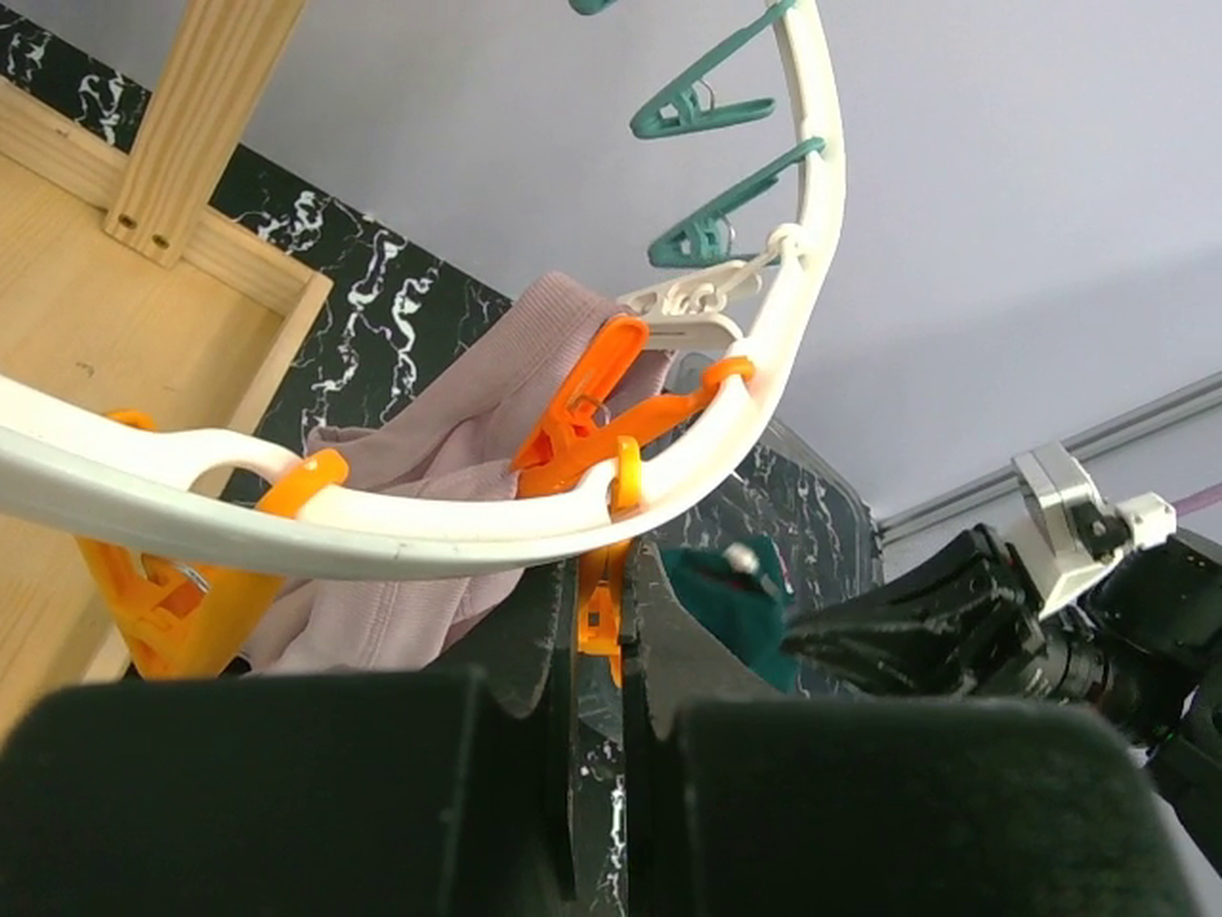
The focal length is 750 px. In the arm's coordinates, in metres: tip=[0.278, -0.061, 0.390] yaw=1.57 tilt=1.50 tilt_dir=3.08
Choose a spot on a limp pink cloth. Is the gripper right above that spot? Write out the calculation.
Limp pink cloth: at (478, 413)
Spot straight below the gripper: (604, 561)
Error right in the image ≈ 0.018 m, after correcting for the viewing angle (in raw pixels, the point is left of the landing spot)
Error up in the image ≈ 0.112 m
Image right, in the arm's axes = (cos(yaw), sin(yaw)) = (cos(1.57), sin(1.57)) = (0.001, 1.000)
Image up, in the arm's axes = (-sin(yaw), cos(yaw)) = (-1.000, 0.001)
Move = error right · image right + error up · image up = 0.018 · (0.001, 1.000) + 0.112 · (-1.000, 0.001) = (-0.112, 0.018) m
New position = tip + move = (0.278, -0.061) + (-0.112, 0.018) = (0.166, -0.043) m
Distance to move = √((-0.112)² + 0.018²) = 0.113 m
Lined up (within 0.02 m)? 0.113 ≥ 0.02, so no
